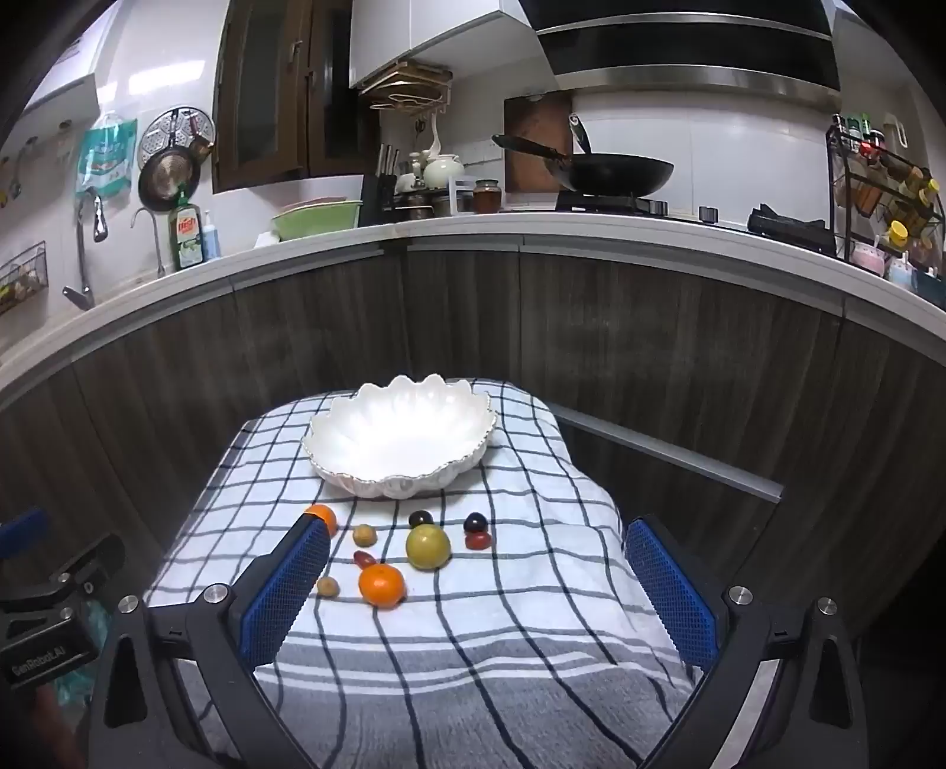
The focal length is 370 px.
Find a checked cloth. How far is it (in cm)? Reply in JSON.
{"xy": [530, 652], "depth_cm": 25.0}
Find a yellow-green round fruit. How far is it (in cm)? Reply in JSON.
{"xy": [428, 546], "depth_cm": 34.5}
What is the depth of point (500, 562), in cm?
35.8
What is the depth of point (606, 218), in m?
0.493
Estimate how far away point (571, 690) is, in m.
0.209
